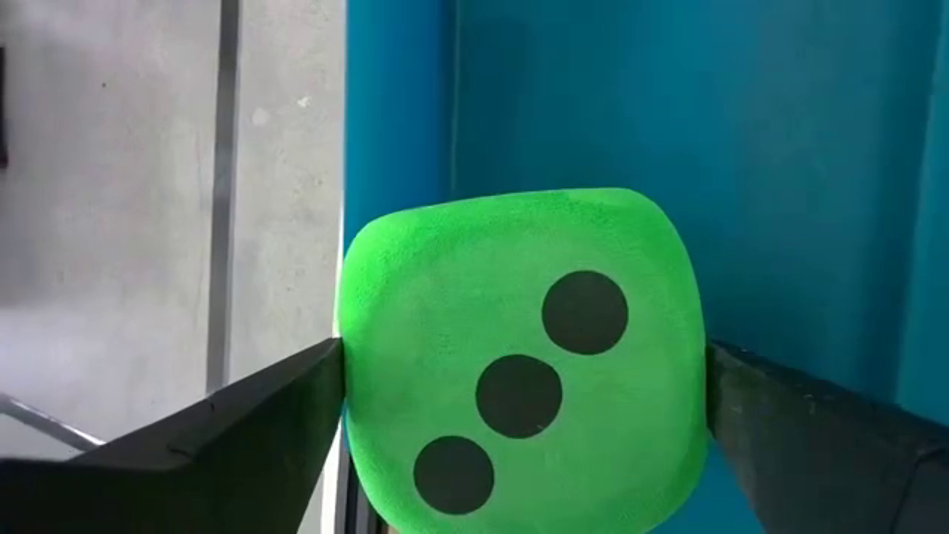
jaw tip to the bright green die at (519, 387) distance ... 1.3 cm.
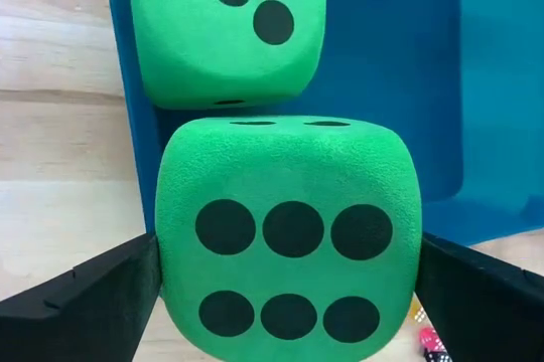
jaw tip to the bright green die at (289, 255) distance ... 1.7 cm.
